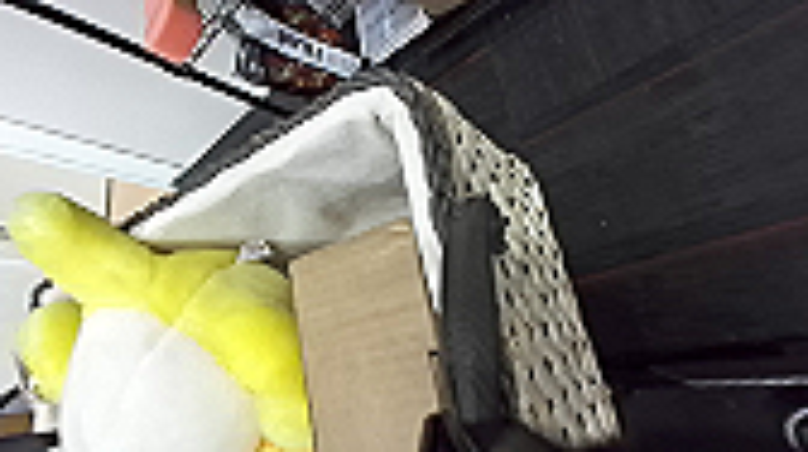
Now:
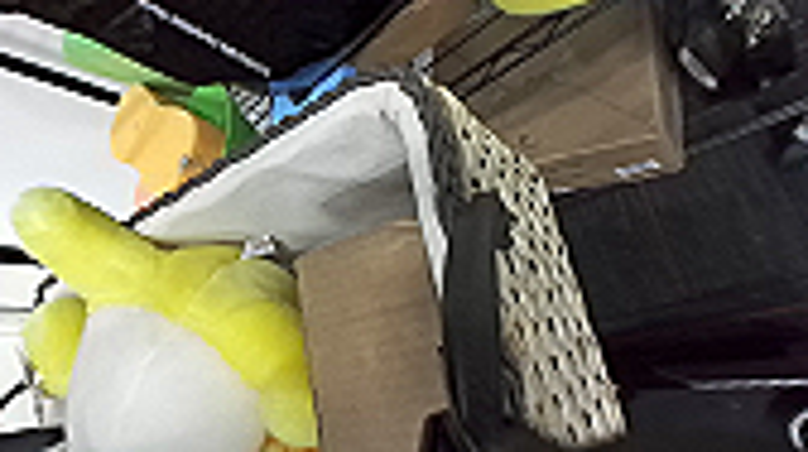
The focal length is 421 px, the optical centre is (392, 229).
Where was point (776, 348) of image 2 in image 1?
[766, 347]
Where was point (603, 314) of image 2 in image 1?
[596, 314]
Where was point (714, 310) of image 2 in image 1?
[705, 310]
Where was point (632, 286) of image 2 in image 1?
[625, 286]
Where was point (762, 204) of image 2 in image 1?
[752, 205]
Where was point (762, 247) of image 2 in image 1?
[752, 248]
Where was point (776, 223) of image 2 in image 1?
[766, 224]
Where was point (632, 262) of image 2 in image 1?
[625, 262]
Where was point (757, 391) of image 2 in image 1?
[752, 391]
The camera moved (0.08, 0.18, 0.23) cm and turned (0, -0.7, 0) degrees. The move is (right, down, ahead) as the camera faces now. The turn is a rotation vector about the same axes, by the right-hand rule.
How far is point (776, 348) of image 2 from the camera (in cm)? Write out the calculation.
In image 1: (766, 347)
Lens distortion: small
With the camera's turn undone = (766, 347) rotated by (0, 0.7, 0) degrees = (775, 348)
Shift in x = 775 - 776 = -1 px, too small to triangulate
Depth by eye: about 63.0 cm
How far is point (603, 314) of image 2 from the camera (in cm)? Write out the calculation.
In image 1: (596, 314)
Lens distortion: small
With the camera's turn undone = (596, 314) rotated by (0, 0.7, 0) degrees = (602, 315)
Shift in x = 602 - 603 = -1 px, too small to triangulate
Depth by eye: about 80.2 cm
